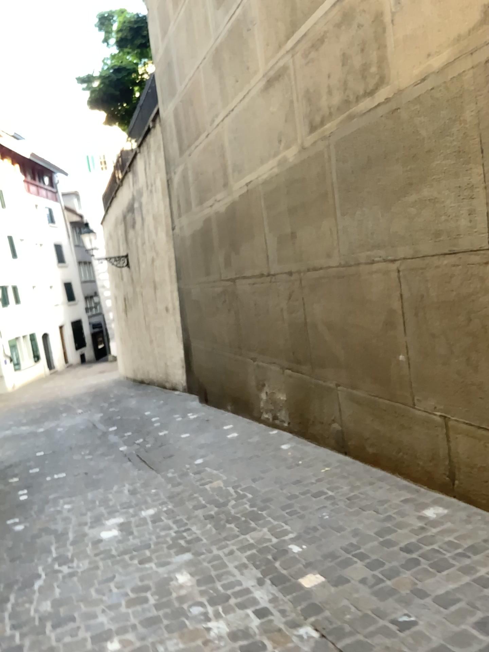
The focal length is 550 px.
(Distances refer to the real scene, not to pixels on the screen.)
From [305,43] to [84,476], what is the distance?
13.2ft

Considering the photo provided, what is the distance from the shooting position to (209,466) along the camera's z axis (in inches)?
185

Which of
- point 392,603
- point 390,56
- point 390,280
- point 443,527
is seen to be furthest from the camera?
point 390,280

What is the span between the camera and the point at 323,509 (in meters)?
3.29

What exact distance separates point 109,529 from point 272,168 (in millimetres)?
3137

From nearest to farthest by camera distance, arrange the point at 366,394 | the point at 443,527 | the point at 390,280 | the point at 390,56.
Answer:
the point at 443,527, the point at 390,56, the point at 390,280, the point at 366,394

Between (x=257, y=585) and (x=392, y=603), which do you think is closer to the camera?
(x=392, y=603)

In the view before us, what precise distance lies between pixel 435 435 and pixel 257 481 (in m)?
1.44

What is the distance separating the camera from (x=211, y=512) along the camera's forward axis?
11.8ft

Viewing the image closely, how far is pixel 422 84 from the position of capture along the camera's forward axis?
2.81 metres

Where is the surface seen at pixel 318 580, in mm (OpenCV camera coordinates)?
(342, 1194, 2498)

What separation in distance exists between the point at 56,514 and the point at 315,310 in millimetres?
2490

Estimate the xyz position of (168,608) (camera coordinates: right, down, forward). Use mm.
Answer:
(-338, 1304, 2465)

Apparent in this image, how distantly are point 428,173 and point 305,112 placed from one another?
1484mm

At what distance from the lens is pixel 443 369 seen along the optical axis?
302 cm

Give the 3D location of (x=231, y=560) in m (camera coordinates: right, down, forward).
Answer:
(-0.06, 1.26, 2.86)

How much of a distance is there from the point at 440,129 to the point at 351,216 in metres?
0.99

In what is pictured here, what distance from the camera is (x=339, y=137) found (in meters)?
3.65

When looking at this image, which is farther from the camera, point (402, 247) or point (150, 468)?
point (150, 468)

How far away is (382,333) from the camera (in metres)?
3.55

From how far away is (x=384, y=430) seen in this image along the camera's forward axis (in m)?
3.69

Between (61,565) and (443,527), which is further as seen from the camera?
(61,565)

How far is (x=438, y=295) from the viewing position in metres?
2.97
